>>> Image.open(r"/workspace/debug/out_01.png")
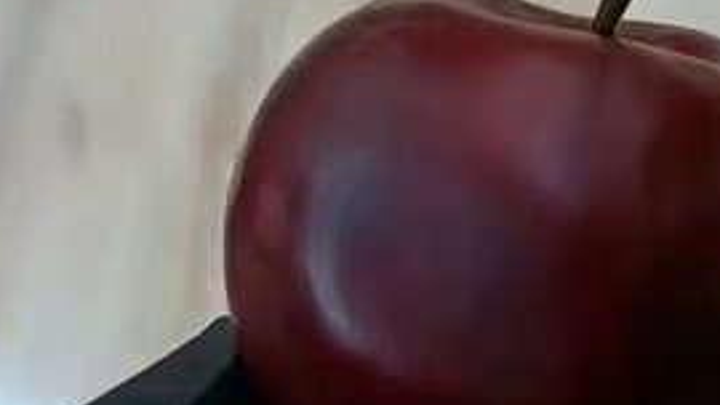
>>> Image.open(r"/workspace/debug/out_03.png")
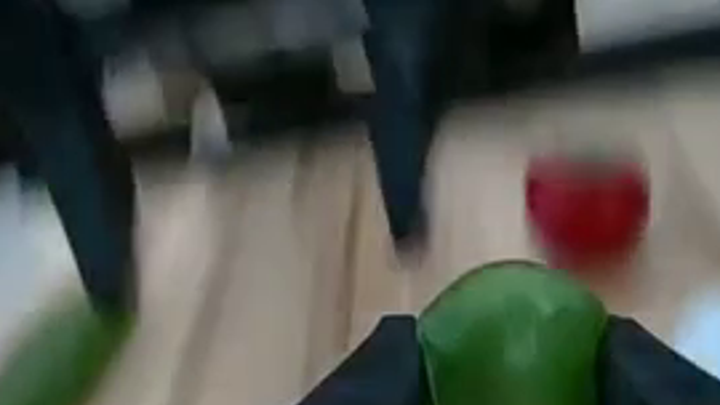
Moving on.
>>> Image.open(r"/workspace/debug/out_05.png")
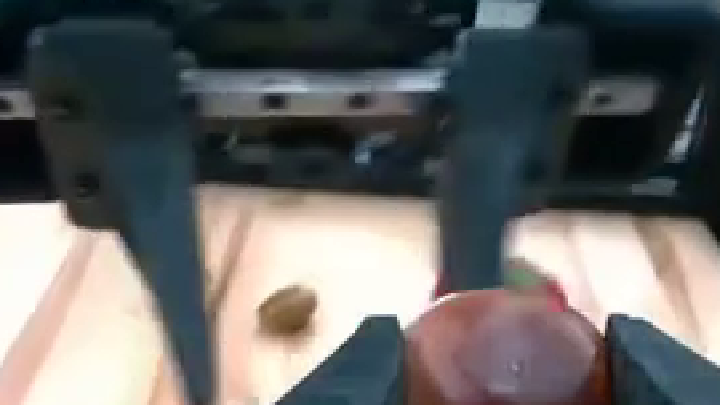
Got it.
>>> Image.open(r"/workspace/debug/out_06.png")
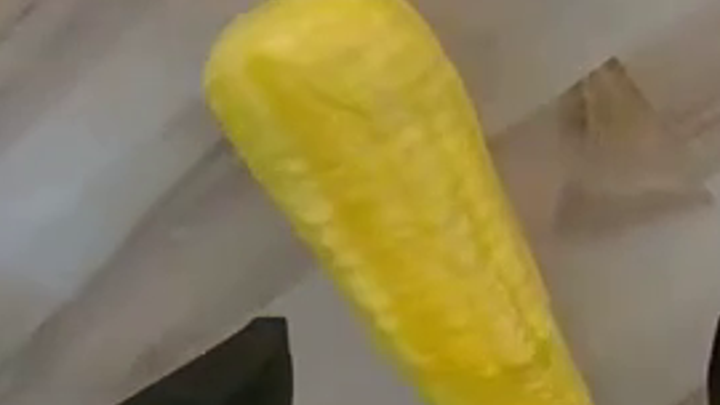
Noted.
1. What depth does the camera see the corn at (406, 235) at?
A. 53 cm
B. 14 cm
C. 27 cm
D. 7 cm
B
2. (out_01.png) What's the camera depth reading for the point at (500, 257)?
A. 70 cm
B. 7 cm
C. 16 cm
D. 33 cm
B
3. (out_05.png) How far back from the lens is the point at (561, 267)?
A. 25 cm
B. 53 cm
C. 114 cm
B
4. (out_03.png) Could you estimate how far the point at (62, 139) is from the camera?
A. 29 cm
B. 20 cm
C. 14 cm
B
